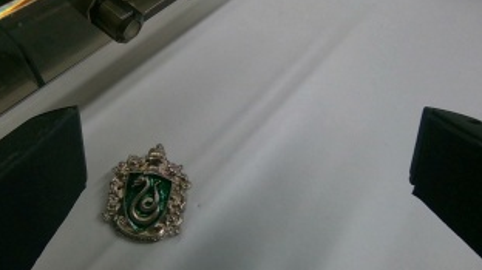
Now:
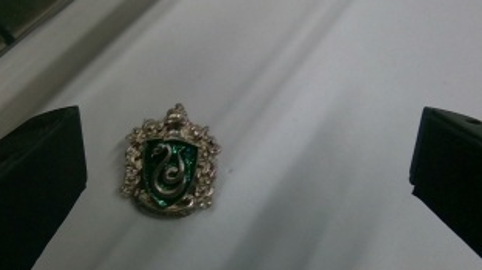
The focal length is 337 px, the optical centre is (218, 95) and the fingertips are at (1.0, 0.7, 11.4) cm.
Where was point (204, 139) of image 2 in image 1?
[178, 176]
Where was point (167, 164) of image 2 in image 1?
[145, 194]
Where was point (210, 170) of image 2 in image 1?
[181, 202]
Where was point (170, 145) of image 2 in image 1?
[149, 178]
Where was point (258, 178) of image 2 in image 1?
[222, 213]
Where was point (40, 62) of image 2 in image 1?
[46, 101]
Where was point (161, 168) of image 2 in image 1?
[139, 198]
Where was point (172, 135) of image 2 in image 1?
[152, 169]
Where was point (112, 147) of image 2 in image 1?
[98, 177]
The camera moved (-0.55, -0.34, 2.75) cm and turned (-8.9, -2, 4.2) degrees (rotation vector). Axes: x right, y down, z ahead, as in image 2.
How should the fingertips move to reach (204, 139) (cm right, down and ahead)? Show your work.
Match in image 1: (178, 176)
Lens distortion: small
Without the rotation = (178, 176) rotated by (8.9, 2, -4.2) degrees = (195, 124)
Shift in y = 124 − 139 = -15 px
Pixels from centre = 124 − 95 = 29 px
Depth = (focal length × move down − pixels from centre × move ahead) / shift = (337 × (-0.34) − 29 × 2.75) / (-15) = (-114.58 − 79.75) / (-15) = -194.33 / (-15) = 13.0 cm
Right of the camera = (x − centre x) × depth / focal length = (204 − 218) × 13.0 / 337 = -0.5 cm
Down from the camera = (y − centre y) × depth / focal length = (139 − 95) × 13.0 / 337 = 1.7 cm
Offset = (right, down, depth) − fingertips = (-0.5, 1.7, 13.0) − (1.0, 0.7, 11.4) = (-1.5, 1.0, 1.6) cm
Between the fingers? maybe
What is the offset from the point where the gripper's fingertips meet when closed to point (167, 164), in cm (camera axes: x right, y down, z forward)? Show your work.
Match in image 1: (145, 194)
Lens distortion: small
Without the rotation = (145, 194) rotated by (8.9, 2, -4.2) degrees = (165, 143)
Shift in y = 143 − 164 = -21 px
Pixels from centre = 143 − 95 = 48 px
Depth = (focal length × move down − pixels from centre × move ahead) / shift = (337 × (-0.34) − 48 × 2.75) / (-21) = (-114.58 − 132) / (-21) = -246.58 / (-21) = 11.7 cm
Right of the camera = (x − centre x) × depth / focal length = (167 − 218) × 11.7 / 337 = -1.8 cm
Down from the camera = (y − centre y) × depth / focal length = (164 − 95) × 11.7 / 337 = 2.4 cm
Offset = (right, down, depth) − fingertips = (-1.8, 2.4, 11.7) − (1.0, 0.7, 11.4) = (-2.8, 1.7, 0.3) cm
Between the fingers? maybe
